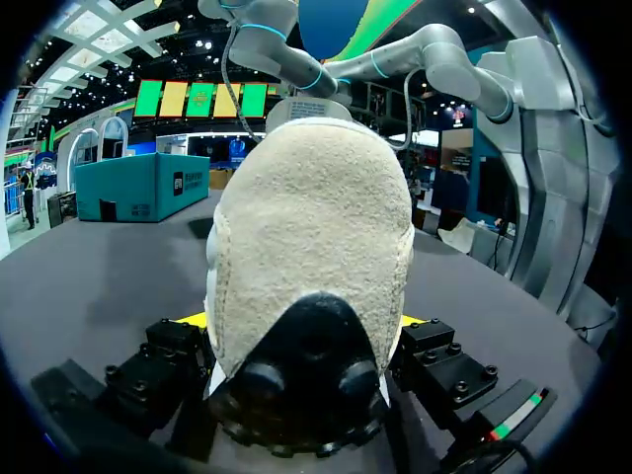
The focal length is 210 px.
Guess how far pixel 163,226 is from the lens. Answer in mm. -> 327 mm.
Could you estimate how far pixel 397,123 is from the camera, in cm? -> 224.8 cm.
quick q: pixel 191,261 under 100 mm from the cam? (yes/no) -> No.
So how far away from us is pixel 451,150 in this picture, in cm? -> 342.7 cm.
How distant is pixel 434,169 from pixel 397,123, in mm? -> 2525 mm.
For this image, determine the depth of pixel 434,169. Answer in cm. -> 405.9 cm.
